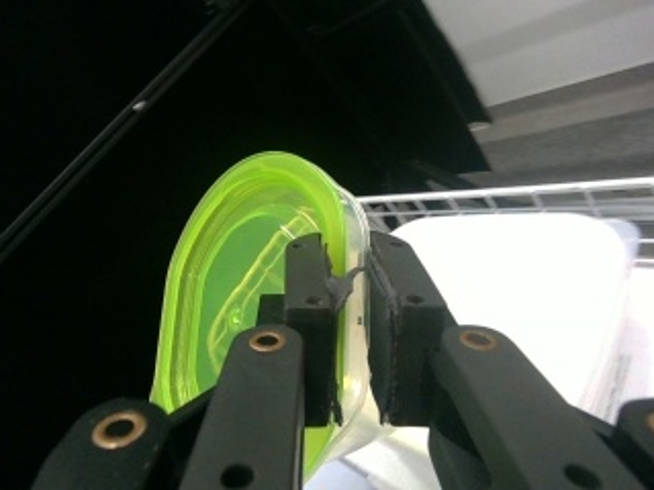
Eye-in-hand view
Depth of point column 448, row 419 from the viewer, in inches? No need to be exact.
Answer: 3
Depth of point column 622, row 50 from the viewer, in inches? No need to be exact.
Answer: 59
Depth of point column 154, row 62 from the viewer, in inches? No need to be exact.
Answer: 45
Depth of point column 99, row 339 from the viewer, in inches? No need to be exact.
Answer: 41
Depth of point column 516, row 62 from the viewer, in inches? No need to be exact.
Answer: 67
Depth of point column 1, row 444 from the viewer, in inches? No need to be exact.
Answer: 36
